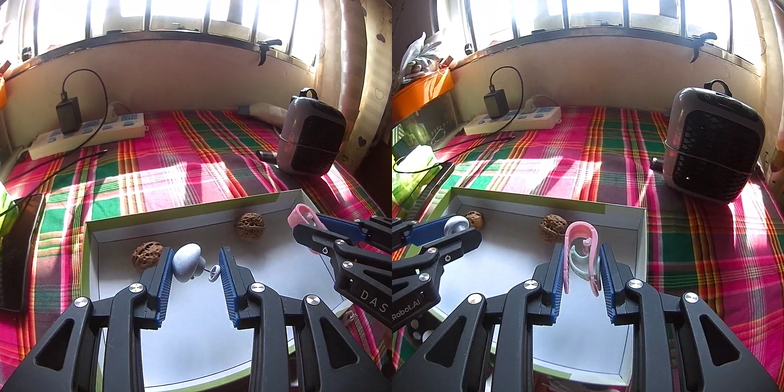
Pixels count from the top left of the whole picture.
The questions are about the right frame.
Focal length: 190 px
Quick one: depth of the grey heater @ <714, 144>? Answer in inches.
6.1 inches.
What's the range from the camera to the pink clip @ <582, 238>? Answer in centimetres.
12.0 centimetres.
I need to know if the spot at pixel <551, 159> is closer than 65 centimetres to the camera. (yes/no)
Yes.
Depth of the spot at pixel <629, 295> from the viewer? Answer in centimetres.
7.0 centimetres.
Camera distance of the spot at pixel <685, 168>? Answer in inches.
7.4 inches.
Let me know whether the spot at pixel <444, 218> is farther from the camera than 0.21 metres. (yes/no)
No.
